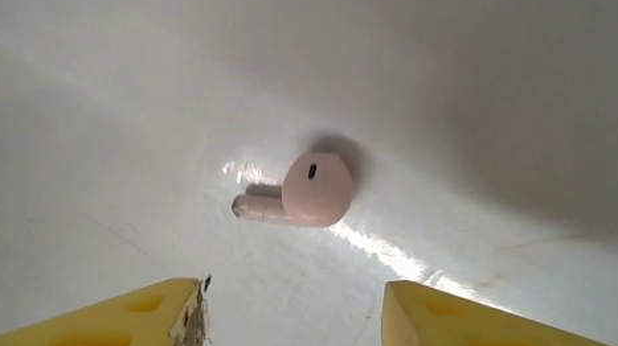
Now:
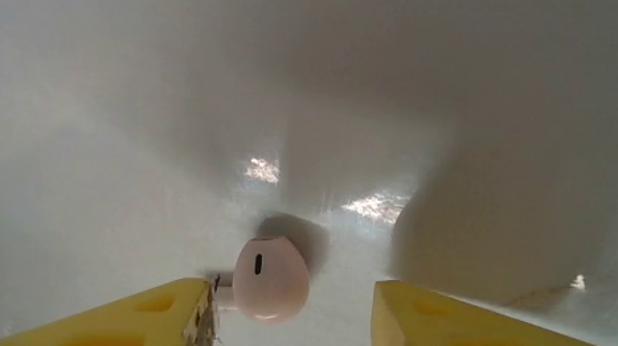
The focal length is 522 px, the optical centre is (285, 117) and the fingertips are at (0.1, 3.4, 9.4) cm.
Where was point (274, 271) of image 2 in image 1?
[324, 179]
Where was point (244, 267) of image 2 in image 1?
[297, 172]
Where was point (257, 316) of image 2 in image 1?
[304, 216]
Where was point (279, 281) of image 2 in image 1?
[327, 188]
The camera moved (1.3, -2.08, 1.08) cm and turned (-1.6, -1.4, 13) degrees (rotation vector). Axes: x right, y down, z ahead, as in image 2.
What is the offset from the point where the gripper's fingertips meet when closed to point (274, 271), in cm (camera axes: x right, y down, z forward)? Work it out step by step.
In image 1: (324, 179)
Lens distortion: small
With the camera's turn undone = (324, 179) rotated by (1.6, 1.4, -13) degrees = (348, 153)
Disparity in y = 153 - 271 = -118 px
Pixels from centre = 153 - 117 = 36 px
Depth = (focal length * move down - pixels from centre * move ahead) / disparity = (522 * (-2.08) - 36 * 1.08) / (-118) = (-1085.76 - 38.88) / (-118) = -1124.64 / (-118) = 9.5 cm
Right of the camera = (x - centre x) * depth / focal length = (274 - 285) * 9.5 / 522 = -0.2 cm
Down from the camera = (y - centre y) * depth / focal length = (271 - 117) * 9.5 / 522 = 2.8 cm
From the fingertips = (right, down, depth) - fingertips = (-0.2, 2.8, 9.5) - (0.1, 3.4, 9.4) = (-0.3, -0.6, 0.1) cm
Between the fingers? yes
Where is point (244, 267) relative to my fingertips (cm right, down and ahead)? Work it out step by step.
In image 1: (297, 172)
Lens distortion: small
With the camera's turn undone = (297, 172) rotated by (1.6, 1.4, -13) degrees = (320, 152)
Disparity in y = 152 - 267 = -115 px
Pixels from centre = 152 - 117 = 35 px
Depth = (focal length * move down - pixels from centre * move ahead) / disparity = (522 * (-2.08) - 35 * 1.08) / (-115) = (-1085.76 - 37.8) / (-115) = -1123.56 / (-115) = 9.8 cm
Right of the camera = (x - centre x) * depth / focal length = (244 - 285) * 9.8 / 522 = -0.8 cm
Down from the camera = (y - centre y) * depth / focal length = (267 - 117) * 9.8 / 522 = 2.8 cm
From the fingertips = (right, down, depth) - fingertips = (-0.8, 2.8, 9.8) - (0.1, 3.4, 9.4) = (-0.9, -0.6, 0.4) cm
Between the fingers? maybe
